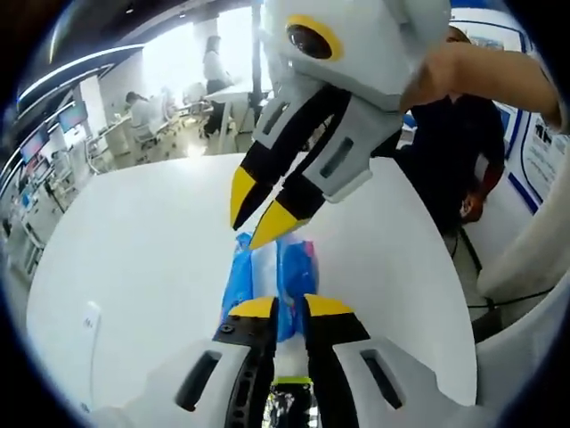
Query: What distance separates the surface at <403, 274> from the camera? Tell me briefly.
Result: The depth of the surface at <403, 274> is 8.5 in.
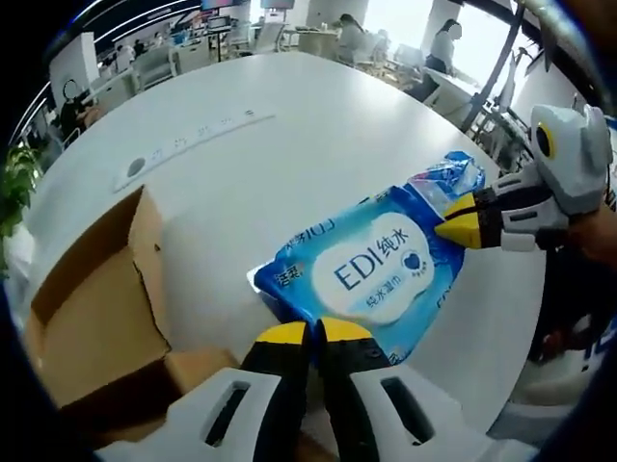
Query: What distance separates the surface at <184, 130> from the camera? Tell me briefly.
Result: The depth of the surface at <184, 130> is 10.4 in.
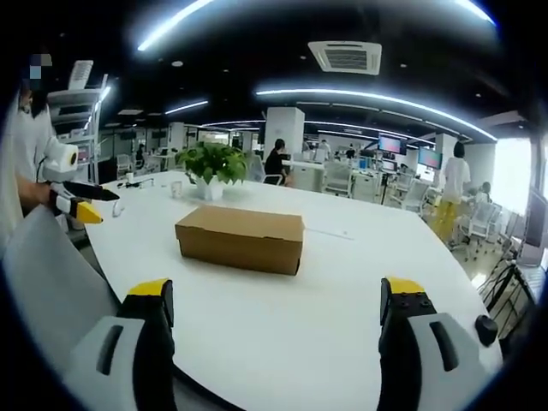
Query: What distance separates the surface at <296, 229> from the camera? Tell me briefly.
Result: The depth of the surface at <296, 229> is 16.3 in.
